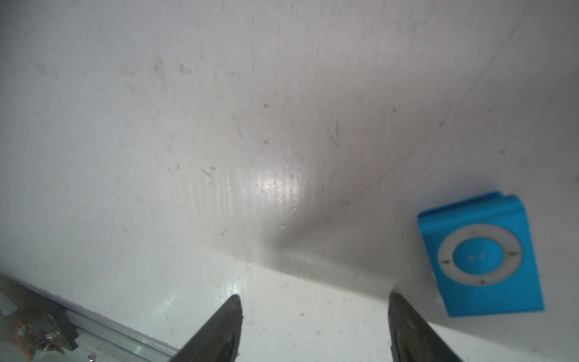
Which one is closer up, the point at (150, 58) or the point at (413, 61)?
the point at (413, 61)
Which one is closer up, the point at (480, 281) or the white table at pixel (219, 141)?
the point at (480, 281)
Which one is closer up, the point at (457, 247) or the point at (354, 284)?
the point at (457, 247)
